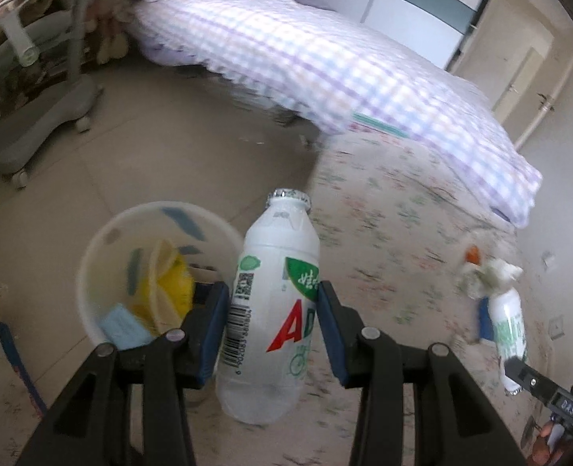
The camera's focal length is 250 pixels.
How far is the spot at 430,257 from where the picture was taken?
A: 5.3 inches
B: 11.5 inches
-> B
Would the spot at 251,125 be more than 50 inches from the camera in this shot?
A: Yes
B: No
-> B
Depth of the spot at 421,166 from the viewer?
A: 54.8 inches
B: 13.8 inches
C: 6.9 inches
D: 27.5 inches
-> B
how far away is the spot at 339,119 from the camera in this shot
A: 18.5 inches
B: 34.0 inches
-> A
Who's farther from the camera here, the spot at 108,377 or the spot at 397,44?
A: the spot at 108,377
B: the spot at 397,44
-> B
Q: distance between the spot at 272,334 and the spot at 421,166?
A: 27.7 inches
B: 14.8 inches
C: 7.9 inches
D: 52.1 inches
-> B
